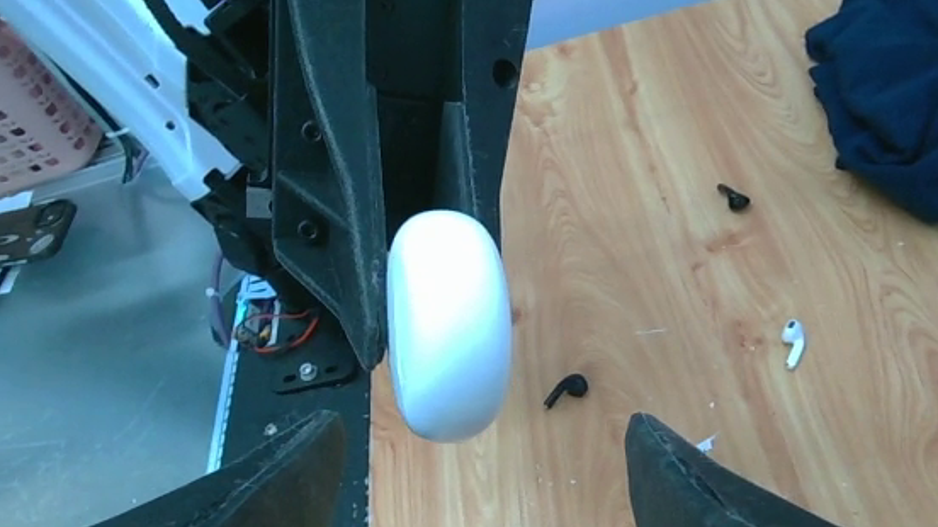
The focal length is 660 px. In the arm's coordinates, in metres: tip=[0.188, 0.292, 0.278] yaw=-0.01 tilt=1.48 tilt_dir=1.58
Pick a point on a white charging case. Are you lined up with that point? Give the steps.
White charging case: at (451, 325)
Where the gripper would land, going straight down: (483, 429)
Error right in the image ~ 0.003 m
Error up in the image ~ 0.002 m
Image right, in the arm's axes = (cos(yaw), sin(yaw)) = (cos(-0.01), sin(-0.01)) = (1.000, -0.010)
Image up, in the arm's axes = (-sin(yaw), cos(yaw)) = (0.010, 1.000)
Move = error right * image right + error up * image up = 0.003 * (1.000, -0.010) + 0.002 * (0.010, 1.000) = (0.003, 0.002) m
Goal = tip + move = (0.188, 0.292) + (0.003, 0.002) = (0.191, 0.294) m
Length of the move = sqrt(0.003**2 + 0.002**2) = 0.004 m
Lined up (within 0.02 m)? 0.004 < 0.02, so yes
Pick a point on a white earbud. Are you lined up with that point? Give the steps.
White earbud: at (794, 337)
Where the gripper would land, going straight down: (483, 429)
Error right in the image ~ 0.145 m
Error up in the image ~ 0.183 m
Image right, in the arm's axes = (cos(yaw), sin(yaw)) = (cos(-0.01), sin(-0.01)) = (1.000, -0.010)
Image up, in the arm's axes = (-sin(yaw), cos(yaw)) = (0.010, 1.000)
Move = error right * image right + error up * image up = 0.145 * (1.000, -0.010) + 0.183 * (0.010, 1.000) = (0.147, 0.182) m
Goal = tip + move = (0.188, 0.292) + (0.147, 0.182) = (0.335, 0.474) m
Length of the move = sqrt(0.147**2 + 0.182**2) = 0.234 m
Lined up (within 0.02 m)? 0.234 >= 0.02, so no
